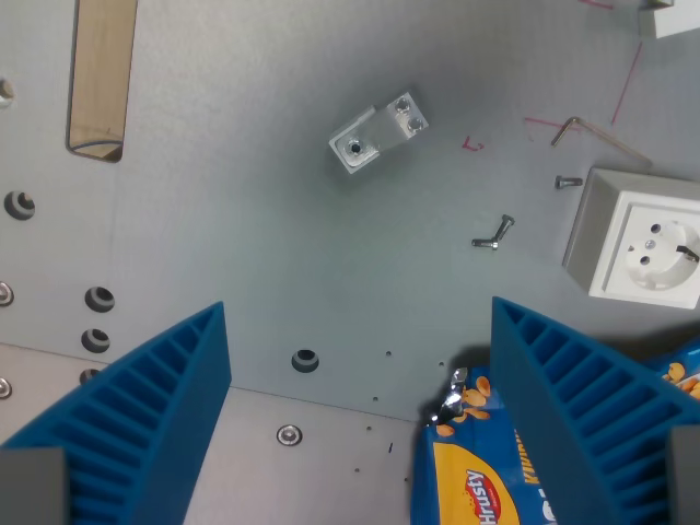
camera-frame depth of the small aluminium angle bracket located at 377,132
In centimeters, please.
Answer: 37.2
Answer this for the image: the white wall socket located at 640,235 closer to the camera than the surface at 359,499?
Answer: yes
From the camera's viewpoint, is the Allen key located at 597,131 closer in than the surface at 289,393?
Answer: yes
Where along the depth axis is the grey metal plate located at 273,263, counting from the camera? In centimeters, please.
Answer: 41.7
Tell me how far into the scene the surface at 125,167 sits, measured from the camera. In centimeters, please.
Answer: 39.0
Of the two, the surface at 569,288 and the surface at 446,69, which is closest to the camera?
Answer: surface at 446,69
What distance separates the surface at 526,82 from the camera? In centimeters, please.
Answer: 37.2
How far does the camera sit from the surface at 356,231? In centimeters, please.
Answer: 40.8
